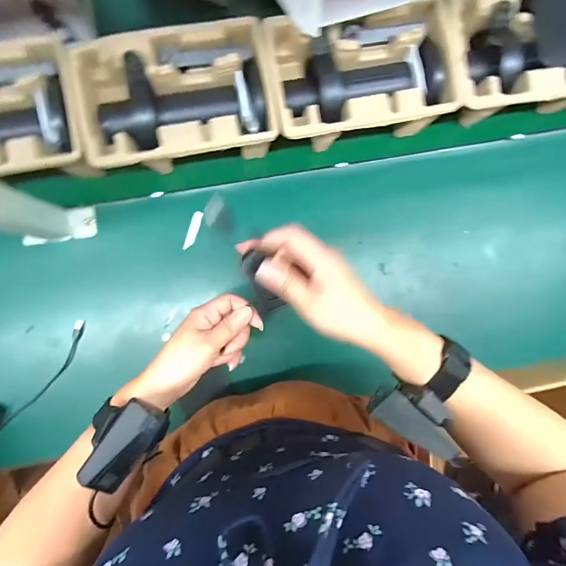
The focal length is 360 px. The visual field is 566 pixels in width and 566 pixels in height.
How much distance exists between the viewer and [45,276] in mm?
517

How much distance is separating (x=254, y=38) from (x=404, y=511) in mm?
495

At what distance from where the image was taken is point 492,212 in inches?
21.50

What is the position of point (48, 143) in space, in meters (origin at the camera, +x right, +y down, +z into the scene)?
(-0.275, -0.164, 0.422)

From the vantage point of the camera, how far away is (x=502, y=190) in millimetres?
563

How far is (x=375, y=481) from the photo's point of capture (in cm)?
20.4

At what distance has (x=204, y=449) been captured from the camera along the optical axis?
351mm

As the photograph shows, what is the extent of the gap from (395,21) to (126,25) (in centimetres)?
42.4

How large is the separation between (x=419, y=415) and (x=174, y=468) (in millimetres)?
248

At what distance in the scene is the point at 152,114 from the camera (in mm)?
434

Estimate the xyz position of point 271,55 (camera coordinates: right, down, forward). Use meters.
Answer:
(-0.014, -0.272, 0.431)

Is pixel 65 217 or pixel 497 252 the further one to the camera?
pixel 497 252

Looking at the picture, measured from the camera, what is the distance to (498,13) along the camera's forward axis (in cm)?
46.4

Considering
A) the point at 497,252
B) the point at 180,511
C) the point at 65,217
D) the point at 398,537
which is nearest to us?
the point at 398,537

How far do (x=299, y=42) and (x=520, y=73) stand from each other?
0.285 m

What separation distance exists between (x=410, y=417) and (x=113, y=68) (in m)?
0.503

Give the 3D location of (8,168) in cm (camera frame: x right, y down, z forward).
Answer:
(-30.4, -12.7, 39.9)

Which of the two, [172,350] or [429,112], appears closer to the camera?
[172,350]

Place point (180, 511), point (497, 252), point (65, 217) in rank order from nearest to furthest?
point (180, 511), point (65, 217), point (497, 252)

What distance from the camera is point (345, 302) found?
0.300 metres

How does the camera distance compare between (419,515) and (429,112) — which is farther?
(429,112)

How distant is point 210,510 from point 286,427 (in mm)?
150

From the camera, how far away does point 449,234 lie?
0.547 metres
